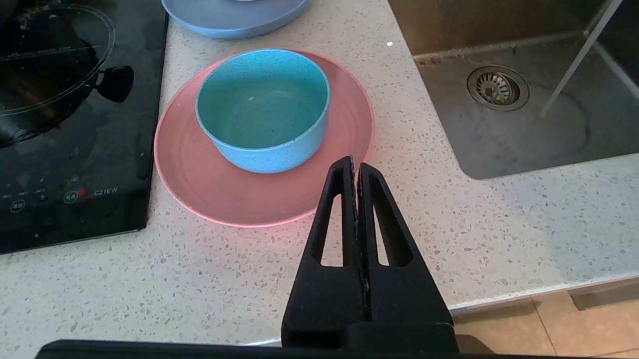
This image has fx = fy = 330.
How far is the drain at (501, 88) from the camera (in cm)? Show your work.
Physical size ≈ 10.4 cm
Edge pixels: (467, 80), (528, 95)
Size in the image = √((528 - 467)² + (95 - 80)²) = 63 px
Depth = focal length · physical size / size in the image = 330 · 10.4 / 63 = 54.5 cm
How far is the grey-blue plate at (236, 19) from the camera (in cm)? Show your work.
Physical size ≈ 11.9 cm
Edge pixels: (175, 19), (294, 19)
Size in the image = 294 - 175 = 119 px
Depth = focal length · physical size / size in the image = 330 · 11.9 / 119 = 33.0 cm
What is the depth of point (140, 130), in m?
0.278
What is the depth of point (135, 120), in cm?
28.3
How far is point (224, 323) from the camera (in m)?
0.209
